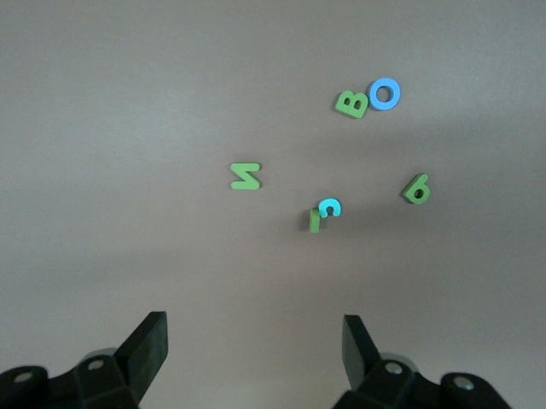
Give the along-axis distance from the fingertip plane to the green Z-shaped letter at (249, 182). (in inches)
The green Z-shaped letter at (249, 182): 8.8 in.
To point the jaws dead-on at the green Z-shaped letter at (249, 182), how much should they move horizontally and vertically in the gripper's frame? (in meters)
The gripper should go 0.020 m to the left and 0.072 m up.
